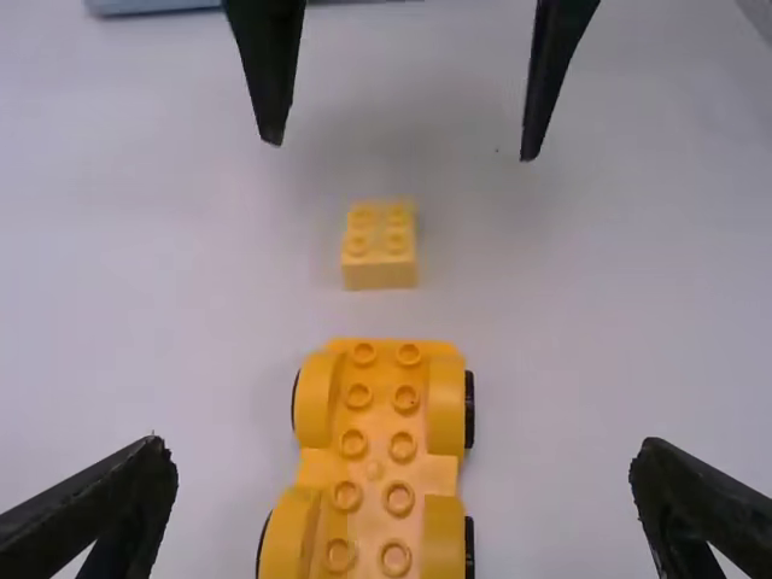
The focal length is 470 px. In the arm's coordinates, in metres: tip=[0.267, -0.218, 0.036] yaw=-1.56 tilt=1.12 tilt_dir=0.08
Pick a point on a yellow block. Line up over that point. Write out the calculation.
Yellow block: pixel (380, 247)
Where the gripper would land: (423, 517)
Error right in the image ~ -0.015 m
Error up in the image ~ 0.109 m
Image right, in the arm's axes = (cos(yaw), sin(yaw)) = (cos(-1.56), sin(-1.56)) = (0.011, -1.000)
Image up, in the arm's axes = (-sin(yaw), cos(yaw)) = (1.000, 0.011)
Move = error right * image right + error up * image up = -0.015 * (0.011, -1.000) + 0.109 * (1.000, 0.011) = (0.109, 0.016) m
Goal = tip + move = (0.267, -0.218) + (0.109, 0.016) = (0.376, -0.202) m
Length of the move = sqrt(0.109**2 + 0.016**2) = 0.110 m
Lined up already (within 0.02 m)? 0.110 >= 0.02, so no
